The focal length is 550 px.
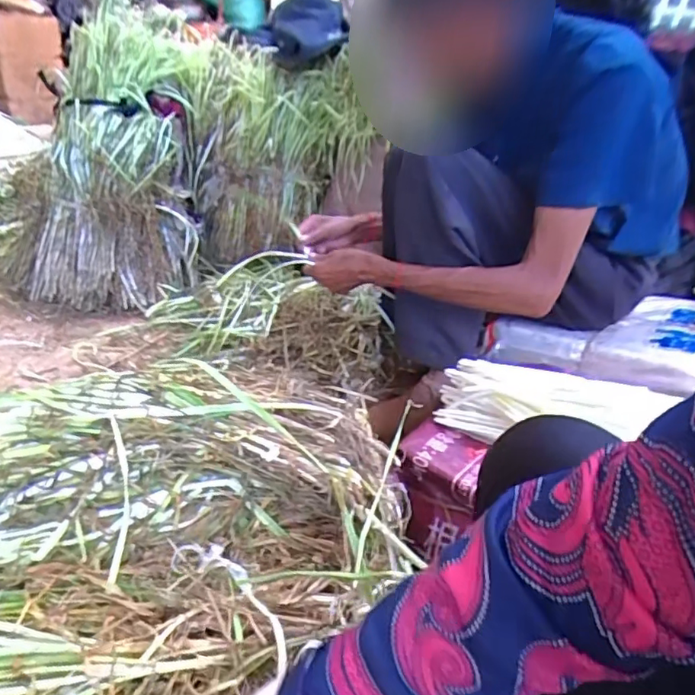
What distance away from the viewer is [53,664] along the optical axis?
421 mm

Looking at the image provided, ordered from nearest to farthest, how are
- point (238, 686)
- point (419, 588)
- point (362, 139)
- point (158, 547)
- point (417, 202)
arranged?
1. point (419, 588)
2. point (238, 686)
3. point (158, 547)
4. point (417, 202)
5. point (362, 139)

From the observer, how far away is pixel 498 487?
36.1cm

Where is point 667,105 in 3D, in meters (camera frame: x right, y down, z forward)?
(0.475, -0.361, 0.832)

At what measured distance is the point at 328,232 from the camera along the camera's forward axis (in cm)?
106.0

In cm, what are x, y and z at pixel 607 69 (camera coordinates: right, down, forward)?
(35.1, -37.6, 75.2)

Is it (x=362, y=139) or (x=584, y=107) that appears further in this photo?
(x=362, y=139)

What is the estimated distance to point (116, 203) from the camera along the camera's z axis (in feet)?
4.22

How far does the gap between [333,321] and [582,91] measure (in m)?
0.61

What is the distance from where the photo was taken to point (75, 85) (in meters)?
1.27

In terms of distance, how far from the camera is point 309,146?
1.48 m

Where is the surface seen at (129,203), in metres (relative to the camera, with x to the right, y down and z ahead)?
(-0.525, -0.346, 1.305)

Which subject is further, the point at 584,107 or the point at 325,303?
the point at 325,303

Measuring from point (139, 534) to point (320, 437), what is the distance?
201mm

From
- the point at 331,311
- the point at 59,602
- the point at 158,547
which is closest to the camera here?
the point at 59,602

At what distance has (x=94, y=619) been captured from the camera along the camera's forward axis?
17.54 inches

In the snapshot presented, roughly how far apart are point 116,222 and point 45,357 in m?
0.36

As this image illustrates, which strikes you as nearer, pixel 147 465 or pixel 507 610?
pixel 507 610

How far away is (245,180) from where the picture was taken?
1457 mm

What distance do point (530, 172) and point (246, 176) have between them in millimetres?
740

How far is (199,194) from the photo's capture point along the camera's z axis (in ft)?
4.84

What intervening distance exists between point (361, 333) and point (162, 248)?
0.61m

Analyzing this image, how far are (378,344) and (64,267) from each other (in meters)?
0.80
